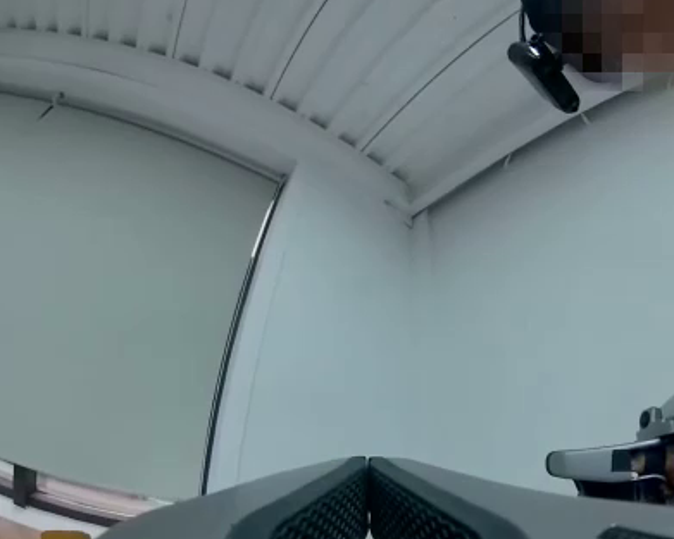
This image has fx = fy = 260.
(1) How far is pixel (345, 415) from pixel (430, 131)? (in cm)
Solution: ~184.7 cm
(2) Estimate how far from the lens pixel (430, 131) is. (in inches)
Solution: About 65.3 in.
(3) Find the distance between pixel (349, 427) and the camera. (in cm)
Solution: Around 115.3 cm.
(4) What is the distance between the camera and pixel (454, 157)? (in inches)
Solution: 69.7 in, roughly.
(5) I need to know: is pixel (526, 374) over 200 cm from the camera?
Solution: No.
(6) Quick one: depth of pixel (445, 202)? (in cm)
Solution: Close to 193.2 cm.
